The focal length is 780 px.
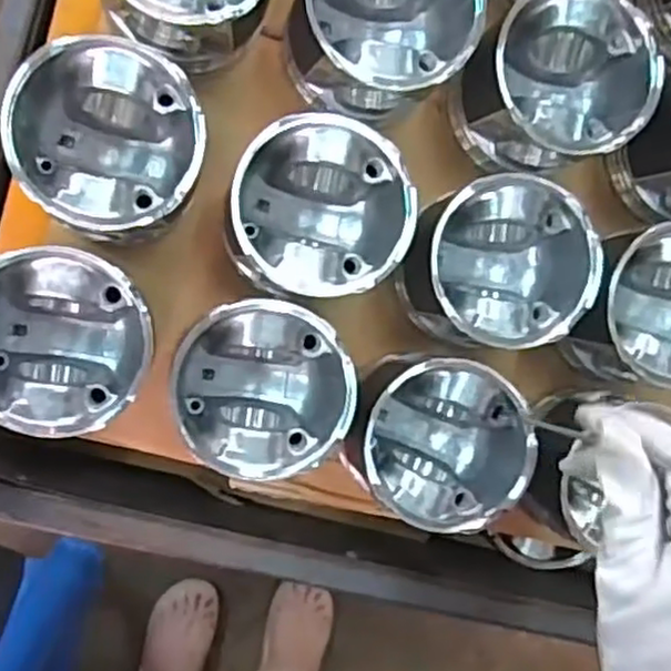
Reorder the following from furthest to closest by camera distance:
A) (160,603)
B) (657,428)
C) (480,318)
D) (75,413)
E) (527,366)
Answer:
(160,603) > (527,366) > (480,318) > (75,413) > (657,428)

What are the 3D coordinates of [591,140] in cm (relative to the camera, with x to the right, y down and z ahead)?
(13.9, -10.6, 43.4)

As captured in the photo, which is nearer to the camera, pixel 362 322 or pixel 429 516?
pixel 429 516

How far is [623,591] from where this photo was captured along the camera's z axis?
0.999ft

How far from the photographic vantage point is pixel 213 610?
1.100m

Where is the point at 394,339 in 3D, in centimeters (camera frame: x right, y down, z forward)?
(3.7, 0.3, 49.1)

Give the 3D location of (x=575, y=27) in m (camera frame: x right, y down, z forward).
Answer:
(0.130, -0.168, 0.435)

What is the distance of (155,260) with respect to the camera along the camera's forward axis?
46.1 centimetres

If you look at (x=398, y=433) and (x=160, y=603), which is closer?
(x=398, y=433)

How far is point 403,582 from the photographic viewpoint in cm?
48.4

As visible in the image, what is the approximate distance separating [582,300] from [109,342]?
25.9cm

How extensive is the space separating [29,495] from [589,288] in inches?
13.17

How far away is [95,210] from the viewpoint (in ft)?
1.248

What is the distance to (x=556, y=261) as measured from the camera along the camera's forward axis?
45.0 centimetres

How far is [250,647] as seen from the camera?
1122 millimetres

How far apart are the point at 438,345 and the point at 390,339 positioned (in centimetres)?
3.1

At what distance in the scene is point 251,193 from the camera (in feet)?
1.413

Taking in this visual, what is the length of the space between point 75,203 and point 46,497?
0.582 feet

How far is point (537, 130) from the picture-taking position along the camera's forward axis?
42.3 cm

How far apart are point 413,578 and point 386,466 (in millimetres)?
104

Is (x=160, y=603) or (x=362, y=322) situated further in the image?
(x=160, y=603)

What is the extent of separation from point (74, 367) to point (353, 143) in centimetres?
18.6

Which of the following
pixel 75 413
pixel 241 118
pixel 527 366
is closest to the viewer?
pixel 75 413
